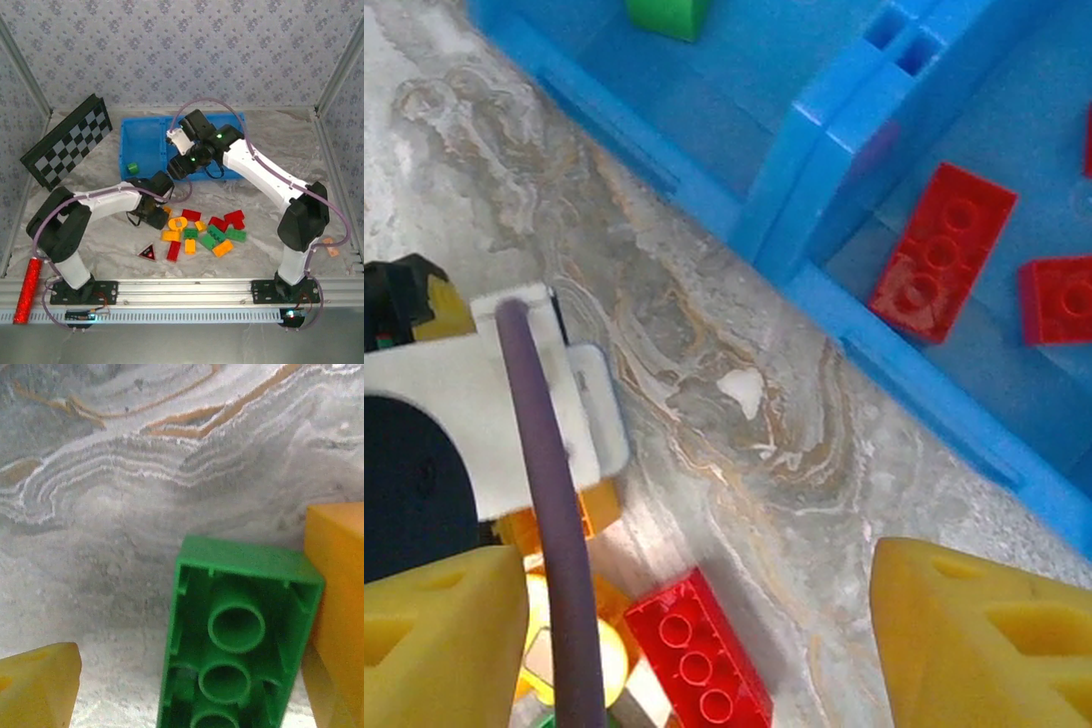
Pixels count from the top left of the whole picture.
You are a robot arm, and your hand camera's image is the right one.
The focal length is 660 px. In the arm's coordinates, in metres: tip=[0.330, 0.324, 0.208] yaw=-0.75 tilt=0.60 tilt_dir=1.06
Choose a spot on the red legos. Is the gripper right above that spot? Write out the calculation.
Red legos: pixel (941, 250)
Spot straight below the gripper: (769, 468)
Gap right in the image: about 0.071 m
Gap up in the image: about 0.084 m
Image right, in the arm's axes = (cos(yaw), sin(yaw)) = (cos(-0.75), sin(-0.75)) = (0.732, -0.682)
Image up, in the arm's axes = (-sin(yaw), cos(yaw)) = (0.682, 0.732)
Move = gap right * image right + gap up * image up = 0.071 * (0.732, -0.682) + 0.084 * (0.682, 0.732) = (0.109, 0.013) m
Goal = tip + move = (0.330, 0.324) + (0.109, 0.013) = (0.439, 0.337) m
Distance to move = sqrt(0.109^2 + 0.013^2) = 0.110 m
Lined up (within 0.02 m)? 0.110 >= 0.02, so no
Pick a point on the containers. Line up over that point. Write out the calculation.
Containers: pixel (859, 108)
Spot straight below the gripper: (769, 468)
Gap right in the image: about 0.033 m
Gap up in the image: about 0.101 m
Image right, in the arm's axes = (cos(yaw), sin(yaw)) = (cos(-0.75), sin(-0.75)) = (0.732, -0.682)
Image up, in the arm's axes = (-sin(yaw), cos(yaw)) = (0.682, 0.732)
Move = gap right * image right + gap up * image up = 0.033 * (0.732, -0.682) + 0.101 * (0.682, 0.732) = (0.093, 0.051) m
Goal = tip + move = (0.330, 0.324) + (0.093, 0.051) = (0.423, 0.375) m
Distance to move = sqrt(0.093^2 + 0.051^2) = 0.106 m
Lined up before the move (within 0.02 m)? 0.106 >= 0.02, so no
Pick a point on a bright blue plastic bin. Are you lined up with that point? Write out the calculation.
Bright blue plastic bin: pixel (826, 143)
Spot straight below the gripper: (769, 468)
Gap right in the image: about 0.025 m
Gap up in the image: about 0.094 m
Image right, in the arm's axes = (cos(yaw), sin(yaw)) = (cos(-0.75), sin(-0.75)) = (0.732, -0.682)
Image up, in the arm's axes = (-sin(yaw), cos(yaw)) = (0.682, 0.732)
Move = gap right * image right + gap up * image up = 0.025 * (0.732, -0.682) + 0.094 * (0.682, 0.732) = (0.082, 0.052) m
Goal = tip + move = (0.330, 0.324) + (0.082, 0.052) = (0.412, 0.376) m
Distance to move = sqrt(0.082^2 + 0.052^2) = 0.097 m
Lined up (within 0.02 m)? 0.097 >= 0.02, so no
